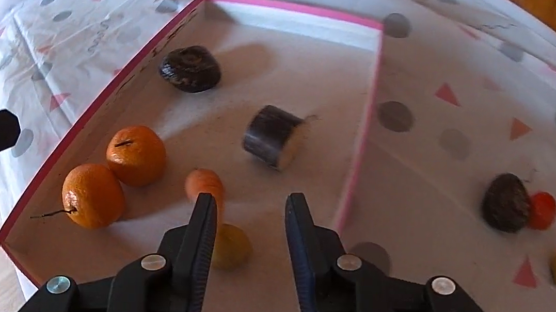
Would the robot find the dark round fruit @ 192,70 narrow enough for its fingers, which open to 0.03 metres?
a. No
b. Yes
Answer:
a
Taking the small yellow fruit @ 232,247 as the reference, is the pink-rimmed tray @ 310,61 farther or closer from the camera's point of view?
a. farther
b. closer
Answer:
a
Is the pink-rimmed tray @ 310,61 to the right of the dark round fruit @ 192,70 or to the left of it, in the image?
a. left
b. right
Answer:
b
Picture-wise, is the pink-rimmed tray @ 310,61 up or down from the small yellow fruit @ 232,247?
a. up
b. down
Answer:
a
